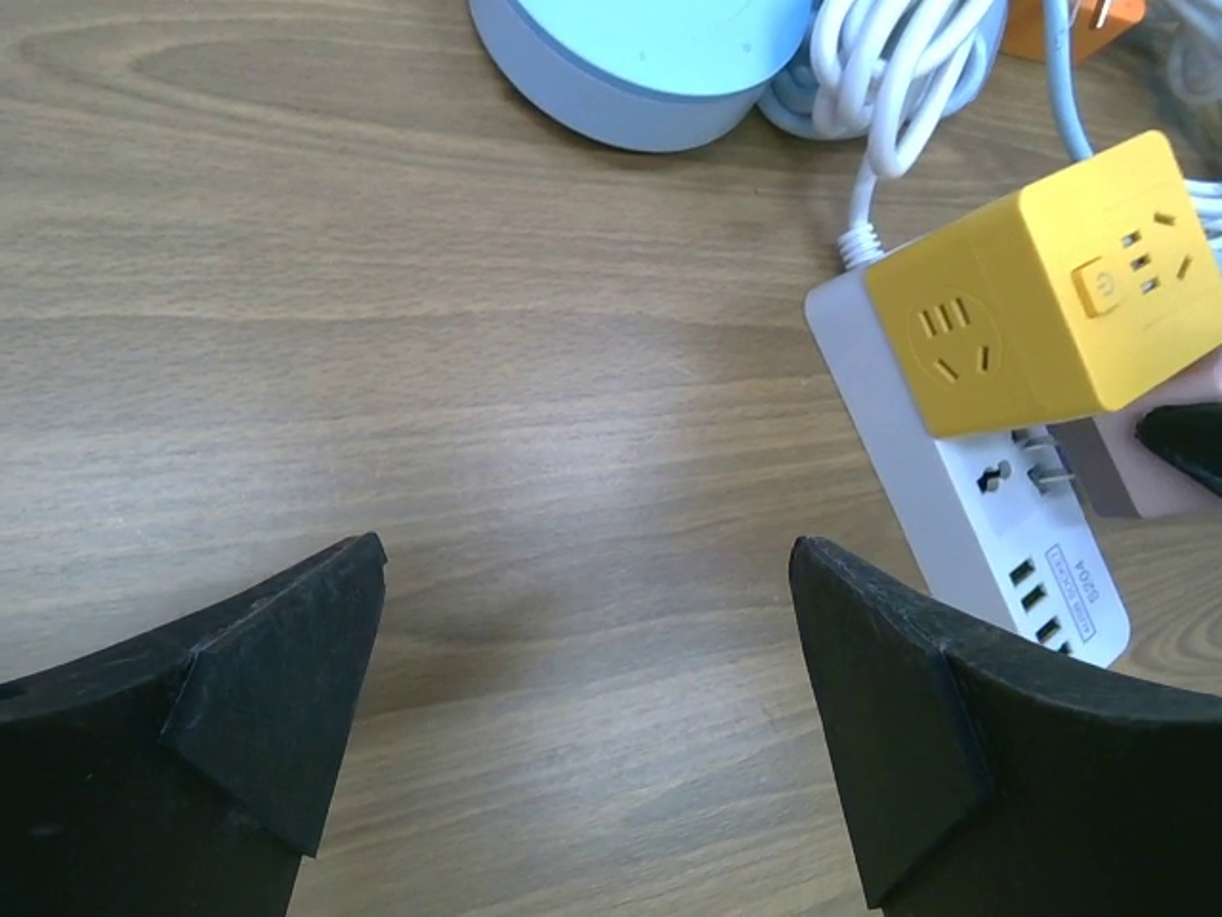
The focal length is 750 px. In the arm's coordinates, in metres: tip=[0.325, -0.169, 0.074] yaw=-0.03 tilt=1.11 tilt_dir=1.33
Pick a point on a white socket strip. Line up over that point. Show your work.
White socket strip: pixel (999, 535)
Where the gripper would land: (510, 565)
Gap right in the image ~ 0.152 m
Gap up in the image ~ 0.009 m
Image right, in the arm's axes = (cos(yaw), sin(yaw)) = (cos(-0.03), sin(-0.03)) = (1.000, -0.030)
Image up, in the arm's axes = (-sin(yaw), cos(yaw)) = (0.030, 1.000)
Move = gap right * image right + gap up * image up = 0.152 * (1.000, -0.030) + 0.009 * (0.030, 1.000) = (0.152, 0.004) m
Target = tip + move = (0.325, -0.169) + (0.152, 0.004) = (0.477, -0.165) m
Distance to move = sqrt(0.152**2 + 0.004**2) = 0.152 m
Lined up before moving (within 0.02 m)? 0.152 >= 0.02, so no
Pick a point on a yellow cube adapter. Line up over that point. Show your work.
Yellow cube adapter: pixel (1072, 295)
Where the gripper would land: (510, 565)
Gap right in the image ~ 0.112 m
Gap up in the image ~ 0.059 m
Image right, in the arm's axes = (cos(yaw), sin(yaw)) = (cos(-0.03), sin(-0.03)) = (1.000, -0.030)
Image up, in the arm's axes = (-sin(yaw), cos(yaw)) = (0.030, 1.000)
Move = gap right * image right + gap up * image up = 0.112 * (1.000, -0.030) + 0.059 * (0.030, 1.000) = (0.114, 0.056) m
Target = tip + move = (0.325, -0.169) + (0.114, 0.056) = (0.439, -0.113) m
Distance to move = sqrt(0.114**2 + 0.056**2) = 0.127 m
Lined up before moving (within 0.02 m)? 0.127 >= 0.02, so no
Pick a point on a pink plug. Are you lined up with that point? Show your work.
Pink plug: pixel (1127, 482)
Where the gripper would land: (510, 565)
Gap right in the image ~ 0.159 m
Gap up in the image ~ 0.021 m
Image right, in the arm's axes = (cos(yaw), sin(yaw)) = (cos(-0.03), sin(-0.03)) = (1.000, -0.030)
Image up, in the arm's axes = (-sin(yaw), cos(yaw)) = (0.030, 1.000)
Move = gap right * image right + gap up * image up = 0.159 * (1.000, -0.030) + 0.021 * (0.030, 1.000) = (0.160, 0.016) m
Target = tip + move = (0.325, -0.169) + (0.160, 0.016) = (0.485, -0.153) m
Distance to move = sqrt(0.160**2 + 0.016**2) = 0.161 m
Lined up (within 0.02 m)? 0.161 >= 0.02, so no
